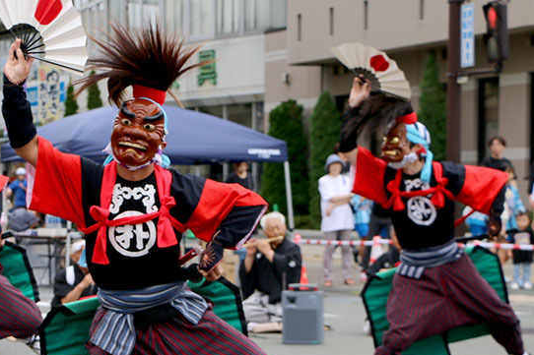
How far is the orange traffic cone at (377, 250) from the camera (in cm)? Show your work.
Endpoints: (375, 235), (374, 262)
True size ≈ 33.7 cm
Apparent size = √((375 − 374)² + (262 − 235)²) = 27 px
Focal length ≈ 1120 px
Depth = focal length × true size / apparent size = 1120 × 33.7 / 27 = 1397.9 cm
